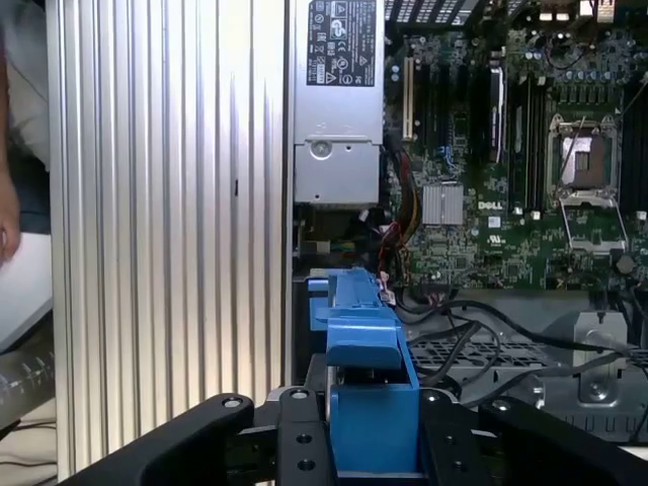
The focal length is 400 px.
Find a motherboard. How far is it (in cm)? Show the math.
Position in the image: (522, 134)
Endpoints: (515, 26), (515, 288)
Apparent span = 288 - 26 = 262 px
Actual span ≈ 28.3 cm
Depth = focal length * actual span / apparent span = 400 * 28.3 / 262 = 43.2 cm
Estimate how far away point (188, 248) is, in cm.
46.4
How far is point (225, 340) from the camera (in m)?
0.466
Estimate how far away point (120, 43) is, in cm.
45.4
